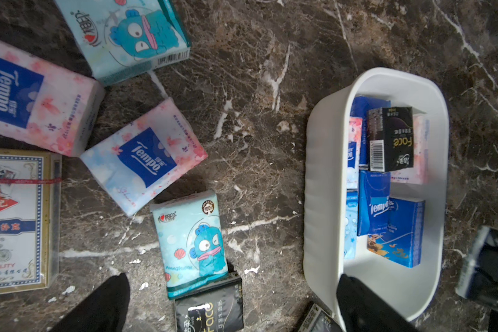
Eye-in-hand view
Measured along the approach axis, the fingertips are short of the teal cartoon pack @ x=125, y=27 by 10.6 centimeters.
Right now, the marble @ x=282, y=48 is 22.0 centimeters from the gripper tips.
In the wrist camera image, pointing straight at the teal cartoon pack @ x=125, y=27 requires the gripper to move up.
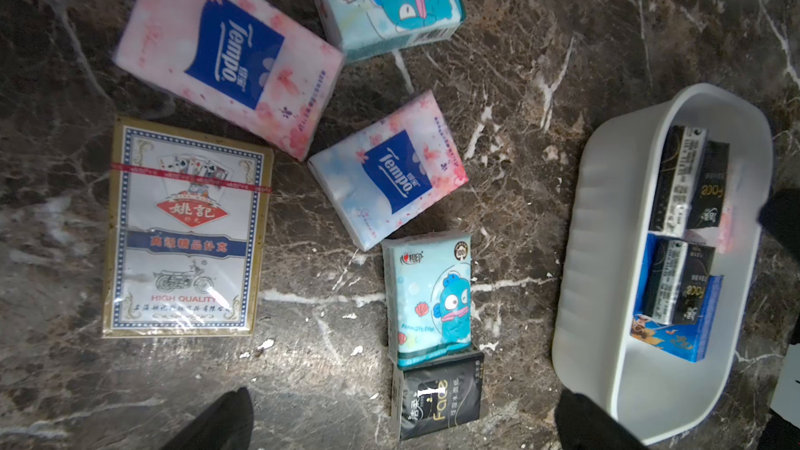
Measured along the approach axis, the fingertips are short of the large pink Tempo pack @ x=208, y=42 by 7.8 centimeters.
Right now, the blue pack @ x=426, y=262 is 8.6 centimeters from the gripper tips.
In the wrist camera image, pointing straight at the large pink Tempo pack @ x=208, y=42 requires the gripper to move up.
